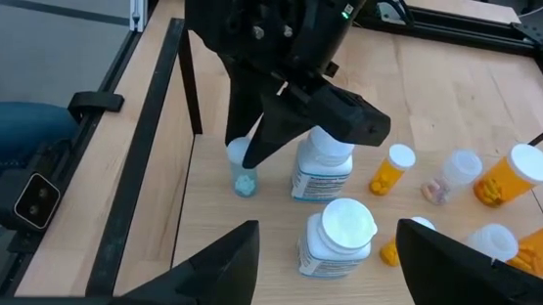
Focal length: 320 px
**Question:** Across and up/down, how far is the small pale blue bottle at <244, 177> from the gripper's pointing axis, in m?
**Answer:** 0.060 m left; 0.047 m down

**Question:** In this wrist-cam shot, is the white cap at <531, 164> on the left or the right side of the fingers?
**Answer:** right

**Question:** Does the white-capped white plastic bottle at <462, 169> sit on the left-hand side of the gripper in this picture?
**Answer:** no

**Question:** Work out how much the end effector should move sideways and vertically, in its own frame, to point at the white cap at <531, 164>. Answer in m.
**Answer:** 0.222 m right; 0.041 m down

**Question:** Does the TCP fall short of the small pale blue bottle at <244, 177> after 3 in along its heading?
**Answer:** yes

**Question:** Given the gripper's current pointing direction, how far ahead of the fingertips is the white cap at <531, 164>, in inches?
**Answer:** approx. 7.9 in

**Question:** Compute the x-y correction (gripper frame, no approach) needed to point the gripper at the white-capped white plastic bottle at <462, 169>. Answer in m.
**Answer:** 0.147 m right; 0.042 m down

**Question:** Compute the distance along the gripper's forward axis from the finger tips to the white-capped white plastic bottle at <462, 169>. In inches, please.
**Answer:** approx. 7.5 in

